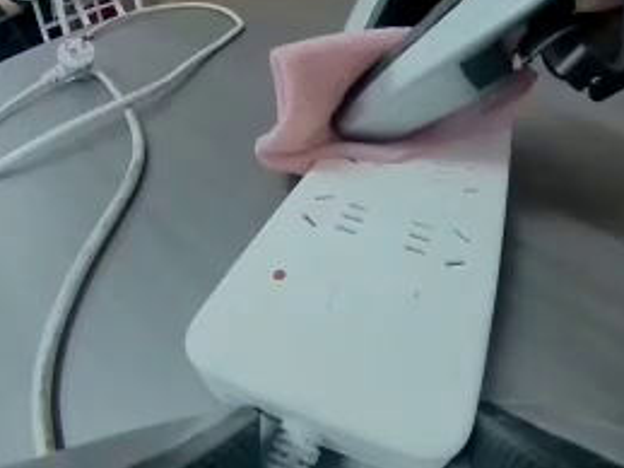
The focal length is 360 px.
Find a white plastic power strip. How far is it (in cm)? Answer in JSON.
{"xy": [350, 324], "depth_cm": 10.3}
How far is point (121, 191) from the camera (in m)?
0.18
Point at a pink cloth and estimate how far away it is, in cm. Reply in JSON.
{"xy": [312, 71], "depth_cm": 12.8}
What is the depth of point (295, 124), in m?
0.14
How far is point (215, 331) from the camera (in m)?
0.10
